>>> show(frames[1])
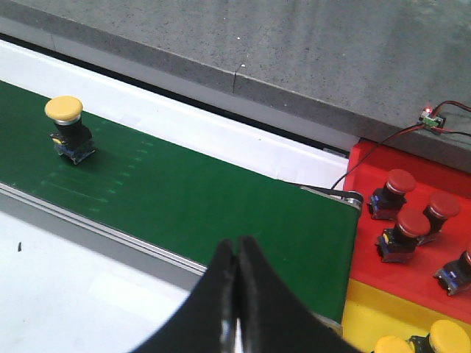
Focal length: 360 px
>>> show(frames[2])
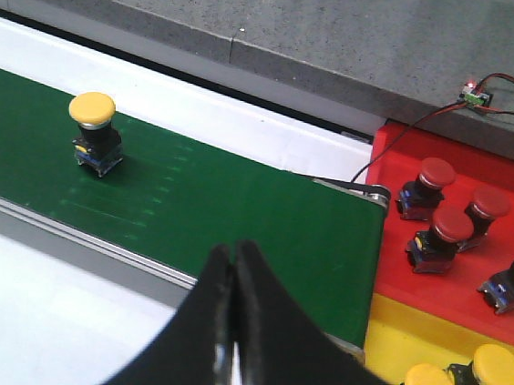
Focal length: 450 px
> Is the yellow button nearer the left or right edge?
left
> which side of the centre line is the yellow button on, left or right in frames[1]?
left
